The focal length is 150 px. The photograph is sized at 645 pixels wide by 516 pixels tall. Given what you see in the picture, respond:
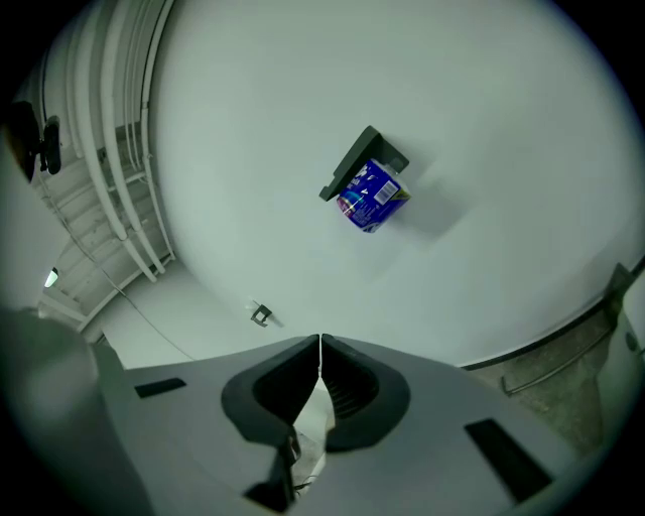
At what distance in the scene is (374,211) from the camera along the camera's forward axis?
24.1cm

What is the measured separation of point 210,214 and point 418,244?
970 mm

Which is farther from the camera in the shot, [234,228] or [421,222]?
[234,228]

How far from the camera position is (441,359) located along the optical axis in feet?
1.817

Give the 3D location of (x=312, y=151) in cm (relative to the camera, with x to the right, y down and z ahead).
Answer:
(-2.3, -27.3, 34.0)

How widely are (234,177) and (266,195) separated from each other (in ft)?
0.575

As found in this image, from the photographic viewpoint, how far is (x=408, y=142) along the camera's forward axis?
0.797 feet

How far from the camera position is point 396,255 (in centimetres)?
40.1

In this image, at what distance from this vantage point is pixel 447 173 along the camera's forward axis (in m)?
0.239

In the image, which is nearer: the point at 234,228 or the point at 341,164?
the point at 341,164

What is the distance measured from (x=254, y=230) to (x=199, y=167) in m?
0.450

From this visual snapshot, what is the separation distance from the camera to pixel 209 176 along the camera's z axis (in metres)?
0.560

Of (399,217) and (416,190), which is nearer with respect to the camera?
(416,190)

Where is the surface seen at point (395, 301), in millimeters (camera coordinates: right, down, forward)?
(257, 150, 491)

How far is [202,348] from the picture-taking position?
1405 mm

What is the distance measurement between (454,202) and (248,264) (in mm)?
903

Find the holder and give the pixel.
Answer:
(363, 162)

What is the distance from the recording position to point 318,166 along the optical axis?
1.172ft
